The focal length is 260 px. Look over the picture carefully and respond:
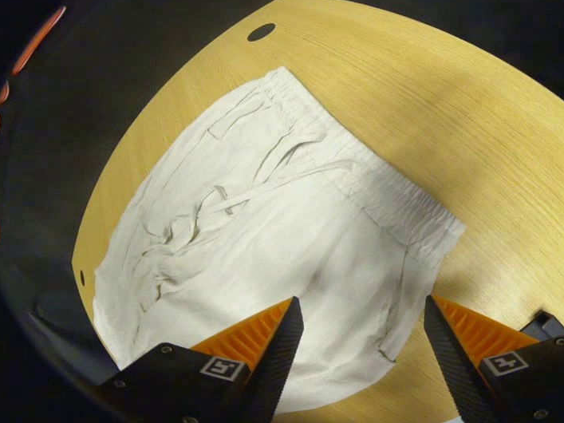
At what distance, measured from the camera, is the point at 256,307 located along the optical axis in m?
0.224

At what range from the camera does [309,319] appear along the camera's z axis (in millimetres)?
197

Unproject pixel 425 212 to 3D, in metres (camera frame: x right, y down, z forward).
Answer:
(0.109, 0.002, 0.172)

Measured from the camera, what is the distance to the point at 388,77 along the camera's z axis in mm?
208

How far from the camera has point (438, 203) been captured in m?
0.169

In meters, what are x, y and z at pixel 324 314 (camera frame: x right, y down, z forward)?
(0.029, 0.096, 0.192)

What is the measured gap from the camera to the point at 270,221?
0.230 m

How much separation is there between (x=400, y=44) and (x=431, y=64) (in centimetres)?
5.4

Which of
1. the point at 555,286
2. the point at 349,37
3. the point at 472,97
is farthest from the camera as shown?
the point at 349,37

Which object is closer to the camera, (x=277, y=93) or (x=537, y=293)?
(x=537, y=293)

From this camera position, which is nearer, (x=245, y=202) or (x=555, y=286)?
(x=555, y=286)

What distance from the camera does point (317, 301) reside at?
0.197m

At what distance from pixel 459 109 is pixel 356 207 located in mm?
142

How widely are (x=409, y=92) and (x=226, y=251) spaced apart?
0.250 metres

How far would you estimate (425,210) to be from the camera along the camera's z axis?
17.3cm

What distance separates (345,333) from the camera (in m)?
0.182

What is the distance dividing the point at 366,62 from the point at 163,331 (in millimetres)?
448

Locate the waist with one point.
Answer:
(370, 175)
